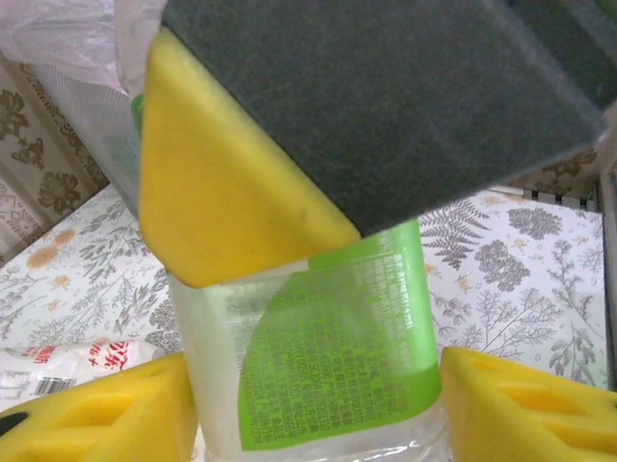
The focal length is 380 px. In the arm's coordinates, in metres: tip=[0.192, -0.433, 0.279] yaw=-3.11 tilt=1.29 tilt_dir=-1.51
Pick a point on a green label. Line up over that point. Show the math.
Green label: pixel (341, 356)
Where the gripper would land: (319, 368)
Error right in the image ≈ 0.007 m
Error up in the image ≈ -0.012 m, ignoring height (the point only appears above the landing spot because of the viewpoint)
Image right, in the arm's axes = (cos(yaw), sin(yaw)) = (cos(-3.11), sin(-3.11)) = (-1.000, -0.032)
Image up, in the arm's axes = (-sin(yaw), cos(yaw)) = (0.032, -1.000)
Move = error right × image right + error up × image up = 0.007 × (-1.000, -0.032) + (-0.012) × (0.032, -1.000) = (-0.007, 0.012) m
Goal = tip + move = (0.192, -0.433) + (-0.007, 0.012) = (0.185, -0.421) m
Length of the move = √((-0.007)² + 0.012²) = 0.014 m
Lined up already (within 0.02 m)? 0.014 < 0.02, so yes
